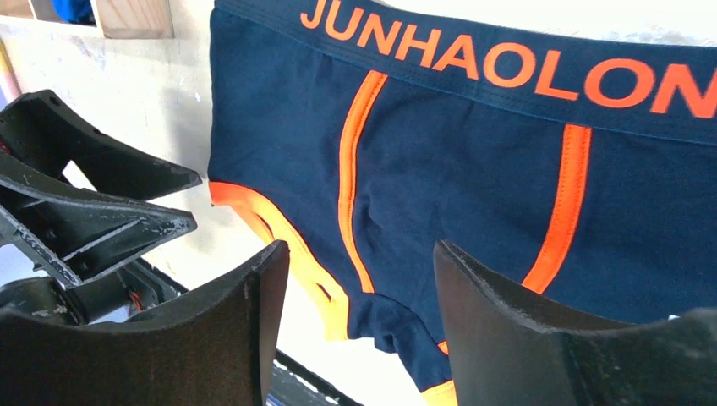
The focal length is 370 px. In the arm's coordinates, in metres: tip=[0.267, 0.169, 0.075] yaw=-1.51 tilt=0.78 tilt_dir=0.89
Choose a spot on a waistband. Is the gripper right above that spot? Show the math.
Waistband: pixel (618, 86)
Going straight down, the gripper lands at: (423, 205)
Error right in the image ≈ 0.071 m
Error up in the image ≈ 0.062 m
Image right, in the arm's axes = (cos(yaw), sin(yaw)) = (cos(-1.51), sin(-1.51)) = (0.061, -0.998)
Image up, in the arm's axes = (-sin(yaw), cos(yaw)) = (0.998, 0.061)
Move = error right × image right + error up × image up = 0.071 × (0.061, -0.998) + 0.062 × (0.998, 0.061) = (0.066, -0.067) m
Target = tip + move = (0.267, 0.169) + (0.066, -0.067) = (0.333, 0.102) m
Distance to move = √(0.066² + (-0.067)²) = 0.094 m
Lined up (within 0.02 m)? 0.094 ≥ 0.02, so no
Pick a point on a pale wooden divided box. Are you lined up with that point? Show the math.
Pale wooden divided box: pixel (128, 19)
Going straight down, the gripper lands at: (423, 205)
Error right in the image ≈ -0.216 m
Error up in the image ≈ 0.094 m
Image right, in the arm's axes = (cos(yaw), sin(yaw)) = (cos(-1.51), sin(-1.51)) = (0.061, -0.998)
Image up, in the arm's axes = (-sin(yaw), cos(yaw)) = (0.998, 0.061)
Move = error right × image right + error up × image up = -0.216 × (0.061, -0.998) + 0.094 × (0.998, 0.061) = (0.081, 0.221) m
Target = tip + move = (0.267, 0.169) + (0.081, 0.221) = (0.348, 0.390) m
Distance to move = √(0.081² + 0.221²) = 0.235 m
Lined up (within 0.02 m)? 0.235 ≥ 0.02, so no
